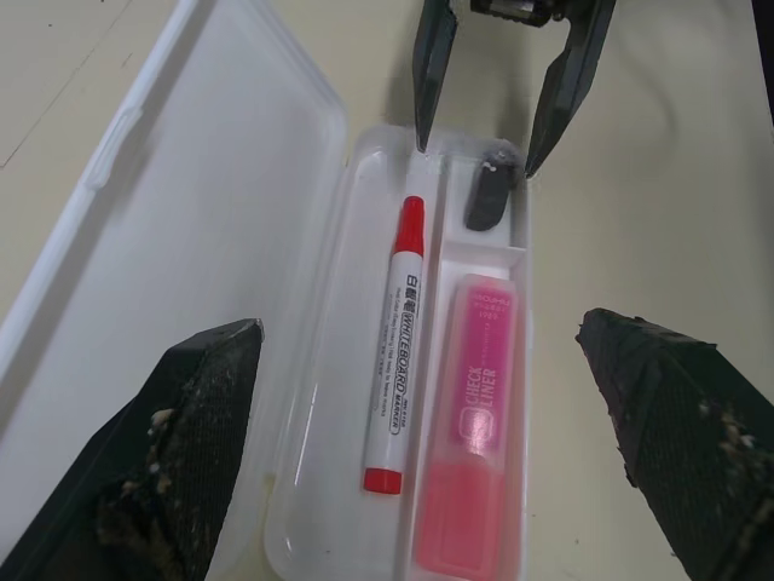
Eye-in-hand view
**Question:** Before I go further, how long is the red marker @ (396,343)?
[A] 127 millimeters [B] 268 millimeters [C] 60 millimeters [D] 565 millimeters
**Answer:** [A] 127 millimeters

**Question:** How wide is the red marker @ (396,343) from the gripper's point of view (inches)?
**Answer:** 0.6 inches

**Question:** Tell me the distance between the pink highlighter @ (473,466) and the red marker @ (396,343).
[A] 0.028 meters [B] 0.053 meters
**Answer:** [B] 0.053 meters

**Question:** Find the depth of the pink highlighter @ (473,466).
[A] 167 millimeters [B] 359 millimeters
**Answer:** [A] 167 millimeters

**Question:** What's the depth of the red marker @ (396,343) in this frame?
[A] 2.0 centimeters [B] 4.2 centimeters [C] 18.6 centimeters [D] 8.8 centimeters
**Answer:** [C] 18.6 centimeters

